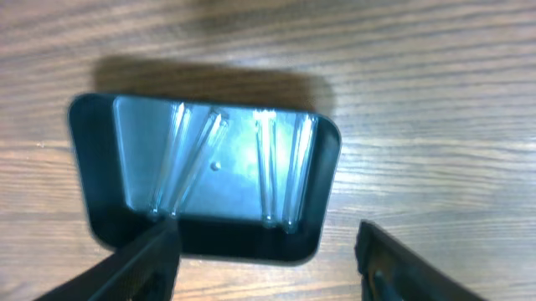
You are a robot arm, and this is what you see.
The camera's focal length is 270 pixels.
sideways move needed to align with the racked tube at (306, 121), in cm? 2 cm to the right
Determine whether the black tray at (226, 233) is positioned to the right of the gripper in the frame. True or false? False
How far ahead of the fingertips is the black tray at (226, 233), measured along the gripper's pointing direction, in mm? Approximately 95 mm
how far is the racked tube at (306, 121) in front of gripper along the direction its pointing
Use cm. Approximately 13 cm
